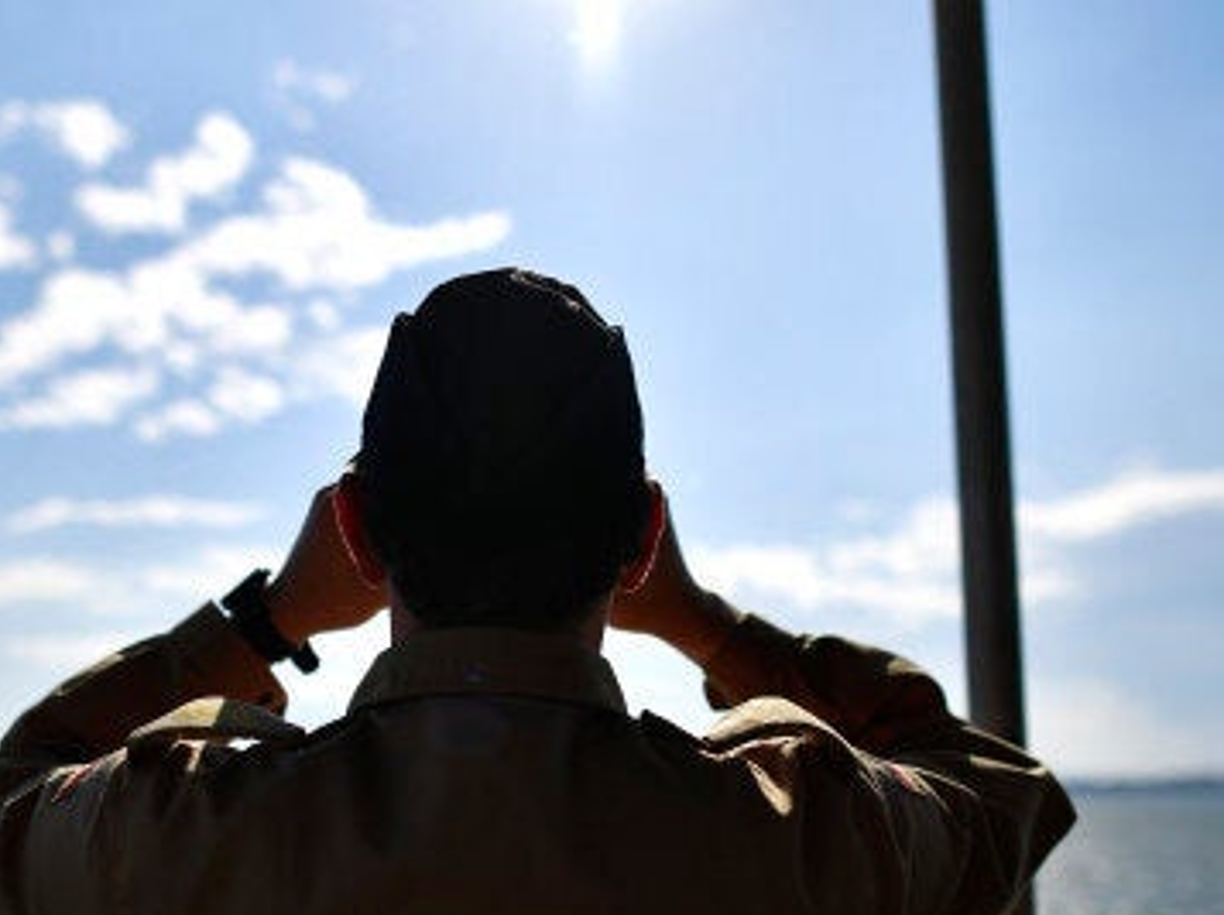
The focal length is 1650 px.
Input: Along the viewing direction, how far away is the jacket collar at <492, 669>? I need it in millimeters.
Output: ~1024 mm
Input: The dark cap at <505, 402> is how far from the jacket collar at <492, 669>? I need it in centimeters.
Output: ~16.6 cm
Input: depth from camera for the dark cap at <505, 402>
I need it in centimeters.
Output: ~102.6 cm
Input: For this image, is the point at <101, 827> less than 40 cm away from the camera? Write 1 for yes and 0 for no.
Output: 0
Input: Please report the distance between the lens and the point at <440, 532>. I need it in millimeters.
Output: ~1037 mm
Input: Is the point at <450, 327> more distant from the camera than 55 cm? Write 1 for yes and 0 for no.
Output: 1
